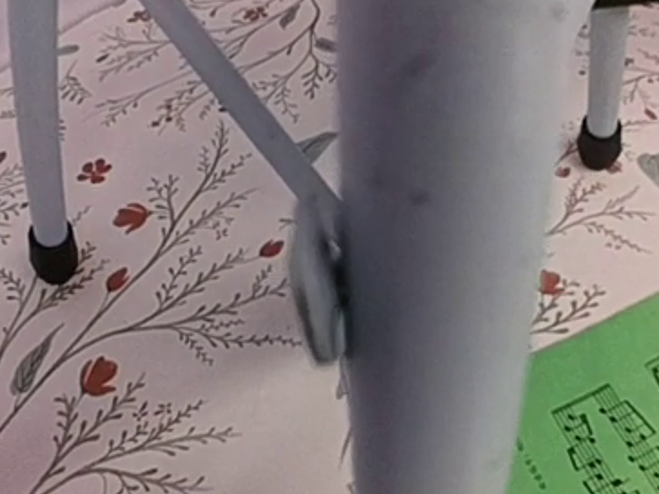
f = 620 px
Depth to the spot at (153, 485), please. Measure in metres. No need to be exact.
0.18 m
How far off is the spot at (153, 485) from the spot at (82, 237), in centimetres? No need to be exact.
11 cm
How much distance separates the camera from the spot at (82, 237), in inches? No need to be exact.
10 in
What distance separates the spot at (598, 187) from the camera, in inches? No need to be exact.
10 in
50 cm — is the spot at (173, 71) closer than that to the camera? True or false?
True
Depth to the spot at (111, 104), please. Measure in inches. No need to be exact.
12 in
